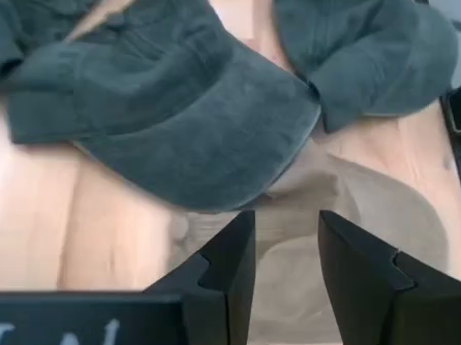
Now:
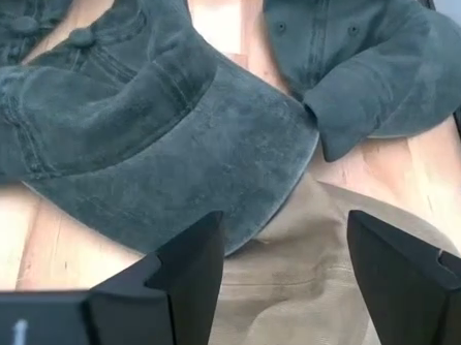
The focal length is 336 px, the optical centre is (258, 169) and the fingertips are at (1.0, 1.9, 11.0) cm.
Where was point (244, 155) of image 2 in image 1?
[258, 122]
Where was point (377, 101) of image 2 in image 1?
[371, 83]
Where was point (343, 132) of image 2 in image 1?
[342, 107]
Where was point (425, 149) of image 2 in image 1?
[413, 128]
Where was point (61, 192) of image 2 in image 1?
[104, 149]
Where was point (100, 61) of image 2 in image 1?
[132, 41]
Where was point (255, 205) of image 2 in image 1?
[267, 163]
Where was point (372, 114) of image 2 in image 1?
[367, 93]
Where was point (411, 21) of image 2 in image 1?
[404, 13]
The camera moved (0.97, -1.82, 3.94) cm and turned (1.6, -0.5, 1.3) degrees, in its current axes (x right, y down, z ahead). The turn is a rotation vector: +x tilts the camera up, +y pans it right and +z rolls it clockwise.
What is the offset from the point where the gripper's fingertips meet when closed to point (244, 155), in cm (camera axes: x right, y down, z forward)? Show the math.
In image 1: (258, 122)
Lens distortion: small
With the camera's turn undone = (258, 122) rotated by (-1.6, 0.5, -1.3) degrees = (260, 132)
Disparity in y = 132 − 155 = -23 px
Pixels from centre = 132 − 169 = -37 px
Depth = (focal length × move down − pixels from centre × move ahead) ÷ disparity = (336 × (-1.82) − (-37) × 3.94) ÷ (-23) = (-611.52 − (-145.78)) ÷ (-23) = -465.74 ÷ (-23) = 20.2 cm
Right of the camera = (x − centre x) × depth ÷ focal length = (244 − 258) × 20.2 ÷ 336 = -0.8 cm
Down from the camera = (y − centre y) × depth ÷ focal length = (155 − 169) × 20.2 ÷ 336 = -0.8 cm
From the fingertips = (right, down, depth) − fingertips = (-0.8, -0.8, 20.2) − (1.0, 1.9, 11.0) = (-1.8, -2.7, 9.2) cm
Is that point where the fingertips would close? no
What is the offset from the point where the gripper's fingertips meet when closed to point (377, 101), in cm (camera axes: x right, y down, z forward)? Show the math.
In image 1: (371, 83)
Lens distortion: small, but the parallax is too slight for a reliable depth
Depth ≈ 22.8 cm
Right of the camera = (x − centre x) × depth ÷ focal length = (377 − 258) × 22.8 ÷ 336 = 8.1 cm
Down from the camera = (y − centre y) × depth ÷ focal length = (101 − 169) × 22.8 ÷ 336 = -4.6 cm
From the fingertips = (right, down, depth) − fingertips = (8.1, -4.6, 22.8) − (1.0, 1.9, 11.0) = (7.1, -6.5, 11.8) cm
Is that point where the fingertips would close? no
